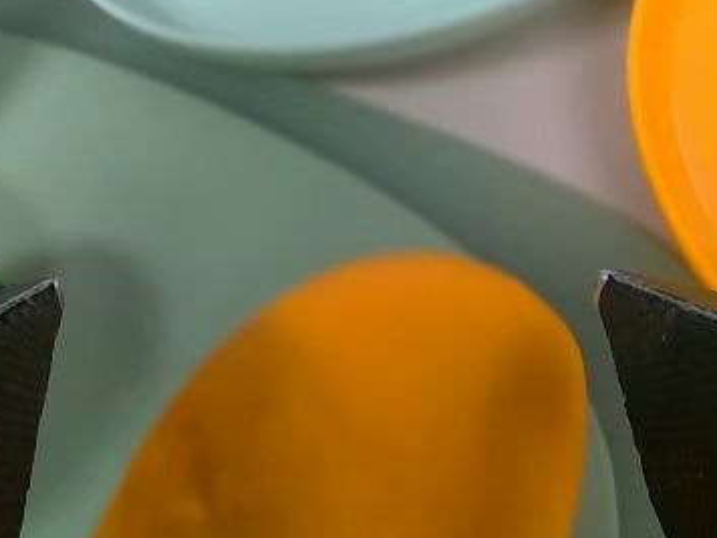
Question: What distance is the surface at <643, 408> from the camera at? (Unit: cm) Just the number.
Answer: 9.5

Question: How far into the scene is the surface at <232, 482>, counting from the camera? (Unit: cm) Just the number.
Answer: 11.0

Question: Is the surface at <280, 488> nearer the camera than the surface at <417, 31>, or is it the reverse?
Answer: surface at <280, 488>

Question: nearer the camera? the surface at <27, 142> or the surface at <506, 212>
Answer: surface at <506, 212>

Question: If you measured straight from the surface at <27, 142> to the surface at <280, 488> with a ruler, what would you get? (Unit: cm) Just the number.
Answer: 14.6

